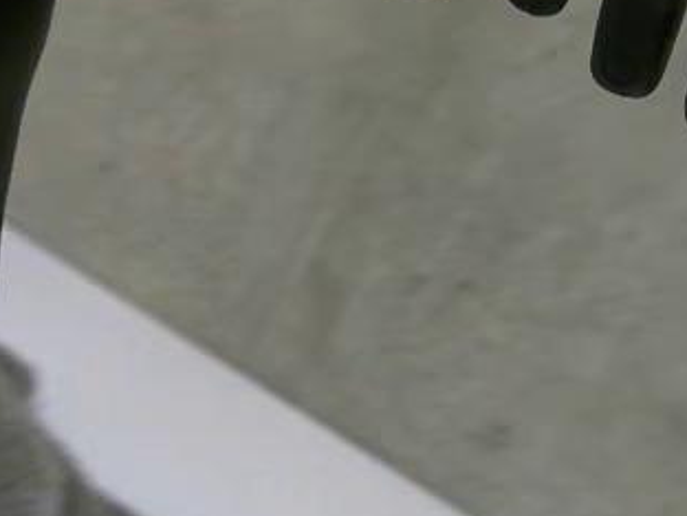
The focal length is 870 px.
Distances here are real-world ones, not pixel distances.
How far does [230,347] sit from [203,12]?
289 millimetres

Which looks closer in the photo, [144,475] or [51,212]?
[144,475]

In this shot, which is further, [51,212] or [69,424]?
[51,212]

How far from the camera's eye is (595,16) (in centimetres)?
64.0

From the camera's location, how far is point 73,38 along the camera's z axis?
804 mm

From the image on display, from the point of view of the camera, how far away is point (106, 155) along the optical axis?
0.802 metres

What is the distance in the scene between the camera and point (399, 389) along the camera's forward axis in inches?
28.35

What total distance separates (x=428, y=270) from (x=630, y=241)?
159 mm

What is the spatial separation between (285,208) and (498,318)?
0.666 ft

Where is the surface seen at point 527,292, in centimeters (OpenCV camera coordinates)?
(14.4, 2.7, 67.5)

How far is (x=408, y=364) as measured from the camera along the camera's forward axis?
716mm

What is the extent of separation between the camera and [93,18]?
2.608ft

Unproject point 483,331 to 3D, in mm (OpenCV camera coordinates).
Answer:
(112, 60, 691)

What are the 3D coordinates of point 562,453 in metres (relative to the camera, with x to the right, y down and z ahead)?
(0.174, 0.155, 0.675)

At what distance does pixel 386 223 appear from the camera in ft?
2.336

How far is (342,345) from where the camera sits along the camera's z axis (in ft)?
2.412

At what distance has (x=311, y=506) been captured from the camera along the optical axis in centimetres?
61.5

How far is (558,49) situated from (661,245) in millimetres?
165

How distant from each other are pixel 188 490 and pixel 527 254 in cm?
30.9

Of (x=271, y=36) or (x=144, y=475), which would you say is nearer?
(x=144, y=475)

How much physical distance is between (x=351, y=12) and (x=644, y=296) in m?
0.320
